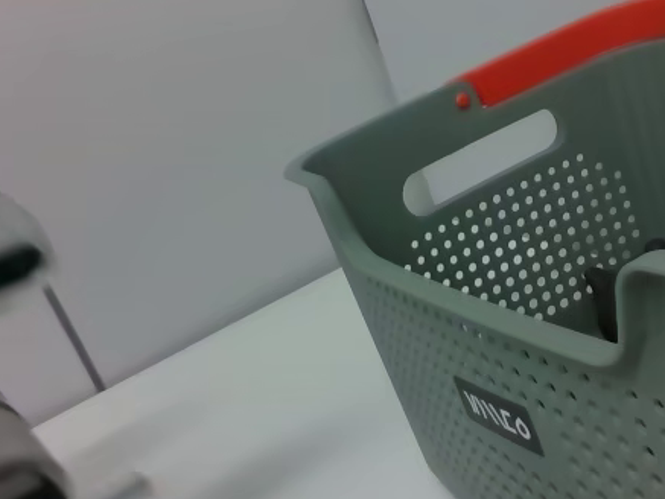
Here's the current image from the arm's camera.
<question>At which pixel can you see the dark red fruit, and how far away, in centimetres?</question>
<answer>no dark red fruit in this image</answer>
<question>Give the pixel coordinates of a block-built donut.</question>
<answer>not in view</answer>
